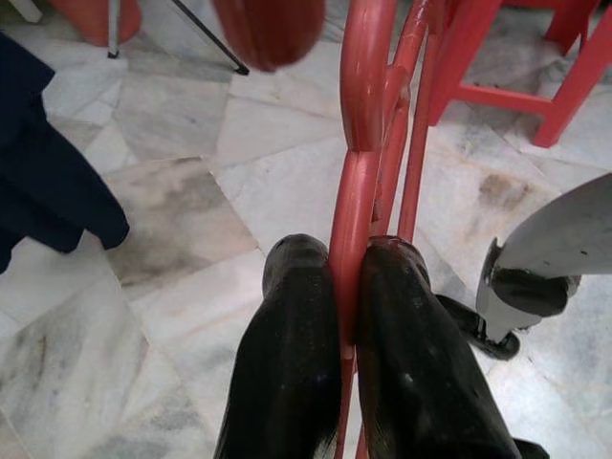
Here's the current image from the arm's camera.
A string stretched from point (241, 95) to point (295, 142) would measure 21.1 centimeters.
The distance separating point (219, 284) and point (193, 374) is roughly 18.8 centimeters.
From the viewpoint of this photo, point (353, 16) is 7.0 centimeters away.
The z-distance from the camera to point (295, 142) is 96.3 centimeters.
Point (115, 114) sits 103.1 centimeters from the camera.
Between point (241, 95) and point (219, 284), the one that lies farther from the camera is point (241, 95).
